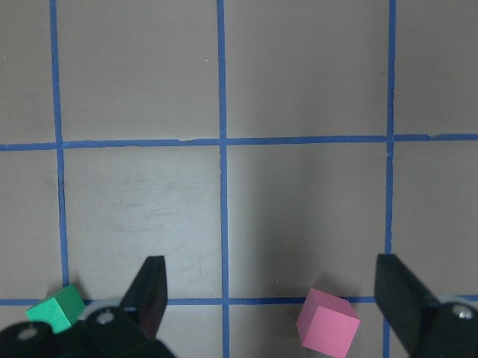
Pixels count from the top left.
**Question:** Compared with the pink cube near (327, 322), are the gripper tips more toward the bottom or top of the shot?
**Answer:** Top

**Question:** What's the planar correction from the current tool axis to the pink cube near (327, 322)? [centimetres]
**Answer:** Right: 9.1 cm / down: 21.1 cm

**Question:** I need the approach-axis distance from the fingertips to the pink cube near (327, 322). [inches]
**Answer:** 10.4 in

